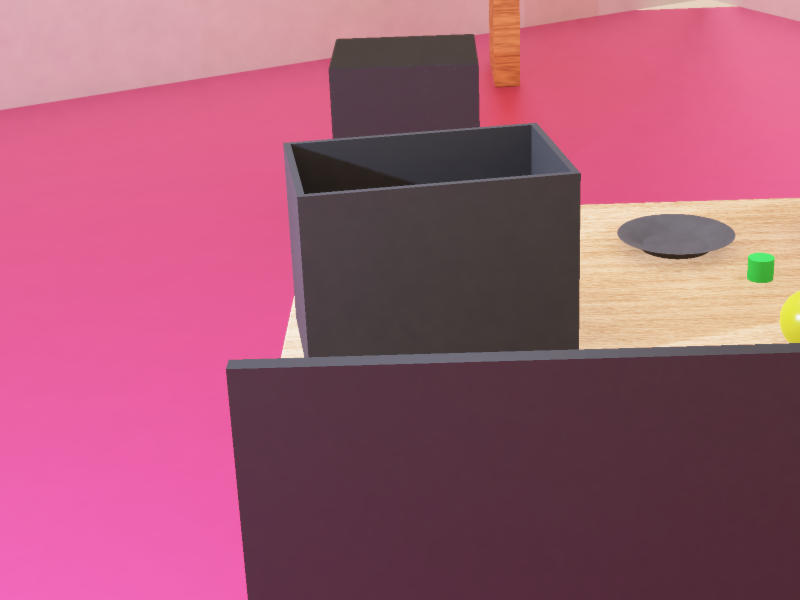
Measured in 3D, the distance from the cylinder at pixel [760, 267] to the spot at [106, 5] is 3.79 m.
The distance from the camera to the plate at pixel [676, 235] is 1.94 m.
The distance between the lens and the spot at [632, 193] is 3.97 m.
